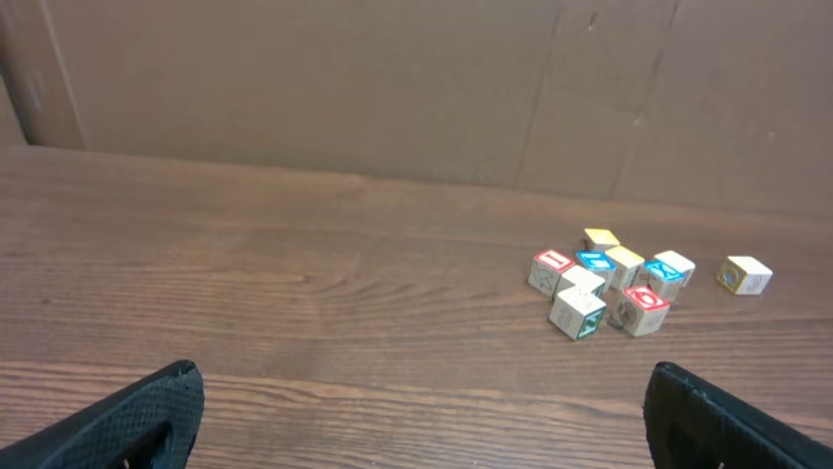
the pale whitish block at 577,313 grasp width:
4.1 cm
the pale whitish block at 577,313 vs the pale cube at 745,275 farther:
the pale cube
